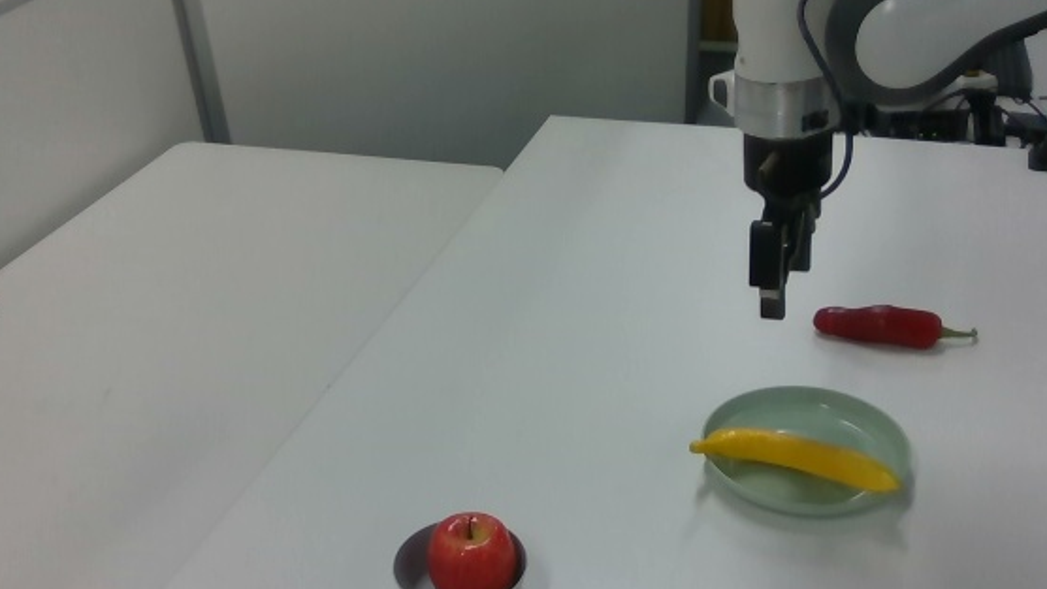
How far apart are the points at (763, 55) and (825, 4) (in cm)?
5.9
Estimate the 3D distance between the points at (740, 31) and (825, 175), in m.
0.15
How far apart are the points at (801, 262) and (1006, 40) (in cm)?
33.3
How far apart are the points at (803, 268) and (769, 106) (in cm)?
21.4
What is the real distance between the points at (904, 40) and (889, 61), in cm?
1.7
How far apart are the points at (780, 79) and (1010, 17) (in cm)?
18.4
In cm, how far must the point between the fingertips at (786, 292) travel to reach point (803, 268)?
4.3
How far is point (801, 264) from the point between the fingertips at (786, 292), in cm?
4.4
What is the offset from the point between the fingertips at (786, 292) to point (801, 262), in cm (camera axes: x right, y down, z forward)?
2.0, -3.2, 2.3
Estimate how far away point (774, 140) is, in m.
0.96
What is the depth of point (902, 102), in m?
0.84
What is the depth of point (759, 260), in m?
0.99
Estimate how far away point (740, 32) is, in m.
0.93
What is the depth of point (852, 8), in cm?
80.9
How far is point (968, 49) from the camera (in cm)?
79.8
